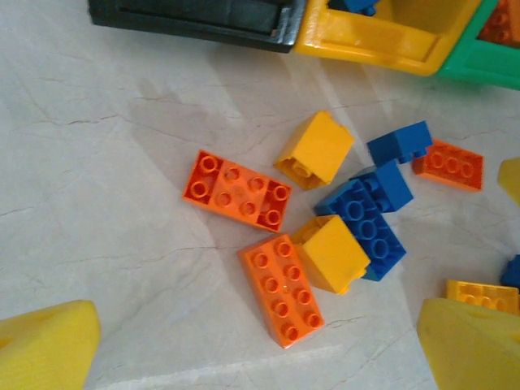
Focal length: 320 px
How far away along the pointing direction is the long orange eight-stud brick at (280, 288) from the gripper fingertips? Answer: Roughly 8.3 cm.
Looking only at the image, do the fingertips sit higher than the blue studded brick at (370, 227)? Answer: No.
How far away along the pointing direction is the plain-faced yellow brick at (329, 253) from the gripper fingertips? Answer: Roughly 9.1 cm.
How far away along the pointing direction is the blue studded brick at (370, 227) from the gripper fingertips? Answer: Roughly 11.9 cm.
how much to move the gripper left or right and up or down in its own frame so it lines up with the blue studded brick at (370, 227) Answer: In the gripper's frame, pointing the fingers straight at the blue studded brick at (370, 227) calls for a shift of 7.8 cm to the right and 4.3 cm down.
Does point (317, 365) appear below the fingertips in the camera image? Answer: Yes.
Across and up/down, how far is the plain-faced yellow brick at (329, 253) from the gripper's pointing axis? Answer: To center the plain-faced yellow brick at (329, 253) on the tool axis, the gripper moves 4.5 cm to the right and 4.5 cm down.
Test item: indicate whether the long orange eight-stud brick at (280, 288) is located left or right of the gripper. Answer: right
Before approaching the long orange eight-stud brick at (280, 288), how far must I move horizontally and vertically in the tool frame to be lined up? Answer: Move the gripper 1.5 cm to the right and 6.4 cm down.
